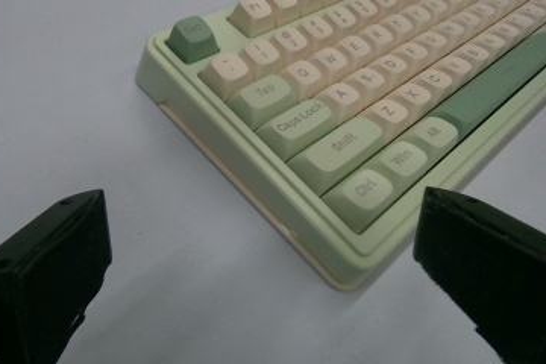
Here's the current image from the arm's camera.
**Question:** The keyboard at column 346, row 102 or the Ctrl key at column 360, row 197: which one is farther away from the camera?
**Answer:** keyboard

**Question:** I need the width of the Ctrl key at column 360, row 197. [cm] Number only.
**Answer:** 1.6

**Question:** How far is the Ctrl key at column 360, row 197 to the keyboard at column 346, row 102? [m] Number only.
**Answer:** 0.047

